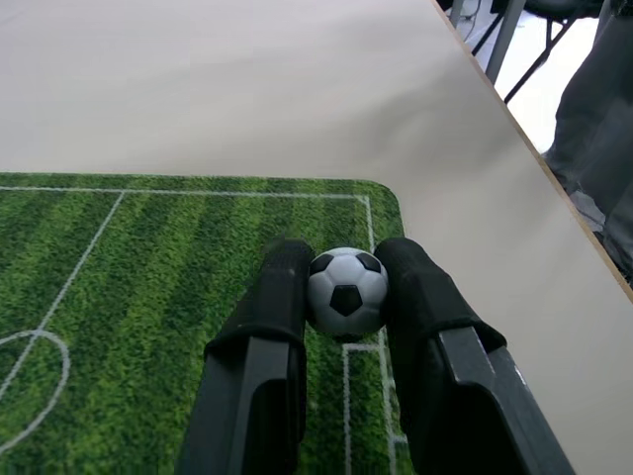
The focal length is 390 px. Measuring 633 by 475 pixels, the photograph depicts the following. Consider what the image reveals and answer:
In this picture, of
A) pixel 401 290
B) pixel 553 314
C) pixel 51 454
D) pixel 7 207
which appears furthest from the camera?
pixel 7 207

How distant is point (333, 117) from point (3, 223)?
6.82 inches

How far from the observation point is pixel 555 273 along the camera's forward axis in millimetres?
140

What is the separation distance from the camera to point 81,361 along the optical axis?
0.121 meters

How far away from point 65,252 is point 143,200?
0.040 m

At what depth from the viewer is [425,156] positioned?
0.646 ft

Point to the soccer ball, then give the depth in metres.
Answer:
(345, 293), 0.082 metres

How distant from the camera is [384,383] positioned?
11.2 cm

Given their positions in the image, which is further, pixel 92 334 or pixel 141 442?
pixel 92 334

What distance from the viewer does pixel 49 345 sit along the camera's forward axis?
12.6 centimetres

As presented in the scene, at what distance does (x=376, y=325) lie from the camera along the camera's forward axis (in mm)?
84

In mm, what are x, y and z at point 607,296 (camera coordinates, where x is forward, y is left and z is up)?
(132, -100, -20)

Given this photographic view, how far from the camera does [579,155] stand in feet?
3.169

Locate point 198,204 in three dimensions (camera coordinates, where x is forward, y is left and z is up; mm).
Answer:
(175, 53, 16)

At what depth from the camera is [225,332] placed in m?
0.065

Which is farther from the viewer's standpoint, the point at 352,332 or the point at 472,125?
the point at 472,125

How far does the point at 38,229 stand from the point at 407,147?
0.586 feet

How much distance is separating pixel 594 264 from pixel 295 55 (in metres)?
0.246
